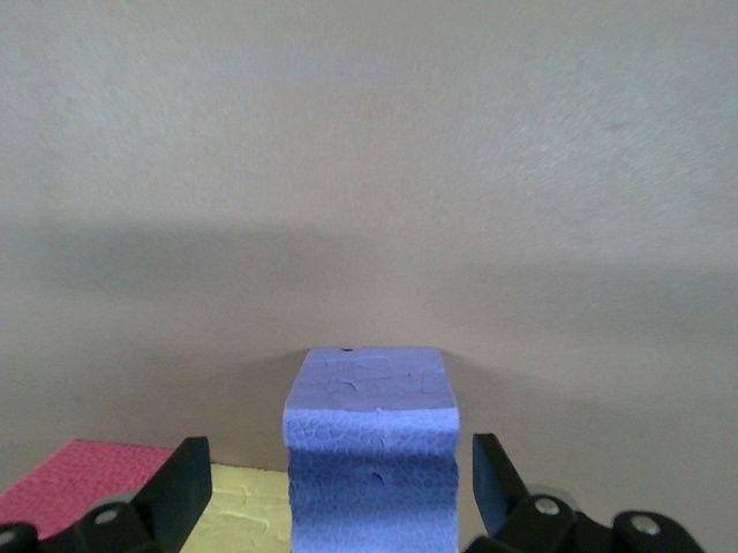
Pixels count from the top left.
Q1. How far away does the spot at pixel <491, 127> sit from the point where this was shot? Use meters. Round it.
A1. 0.19 m

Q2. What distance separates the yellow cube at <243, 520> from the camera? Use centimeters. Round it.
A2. 18 cm

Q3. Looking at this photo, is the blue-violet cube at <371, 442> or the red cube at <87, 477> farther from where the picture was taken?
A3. the red cube

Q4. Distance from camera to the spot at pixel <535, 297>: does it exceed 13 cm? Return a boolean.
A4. true

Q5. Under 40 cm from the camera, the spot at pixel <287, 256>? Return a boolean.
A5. true

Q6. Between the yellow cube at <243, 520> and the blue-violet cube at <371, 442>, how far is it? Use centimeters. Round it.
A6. 8 cm

